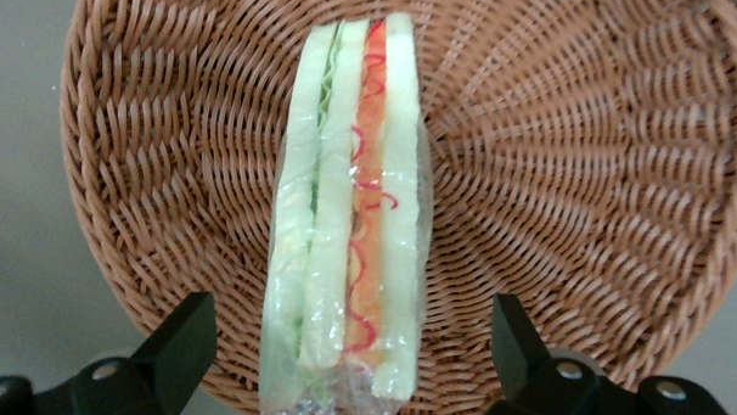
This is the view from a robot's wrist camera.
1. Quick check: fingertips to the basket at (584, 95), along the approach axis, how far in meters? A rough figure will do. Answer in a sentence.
For the fingertips to be even with the basket at (584, 95), the arm must advance 0.07 m.
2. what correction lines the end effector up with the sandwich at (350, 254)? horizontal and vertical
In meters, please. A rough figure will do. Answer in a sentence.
Getting the TCP in line with the sandwich at (350, 254) takes 0.00 m to the left and 0.02 m up.
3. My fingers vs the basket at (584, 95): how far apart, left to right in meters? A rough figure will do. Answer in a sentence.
To be in line with the basket at (584, 95), the fingertips should slide 0.10 m to the right.
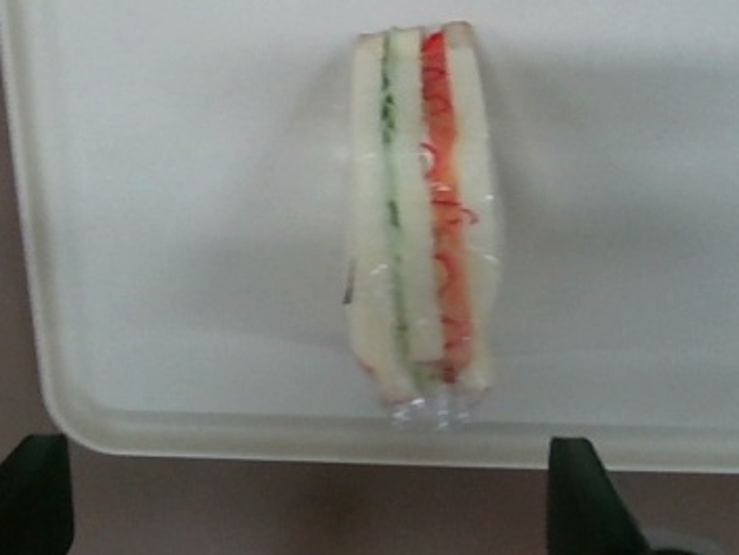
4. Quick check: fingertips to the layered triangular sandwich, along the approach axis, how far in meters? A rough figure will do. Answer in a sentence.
For the fingertips to be even with the layered triangular sandwich, the arm must advance 0.14 m.
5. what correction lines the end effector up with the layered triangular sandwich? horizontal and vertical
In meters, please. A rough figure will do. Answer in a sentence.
Getting the TCP in line with the layered triangular sandwich takes 0.03 m to the right and 0.02 m up.
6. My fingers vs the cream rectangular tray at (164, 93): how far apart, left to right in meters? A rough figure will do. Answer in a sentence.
To be in line with the cream rectangular tray, the fingertips should slide 0.08 m to the left.
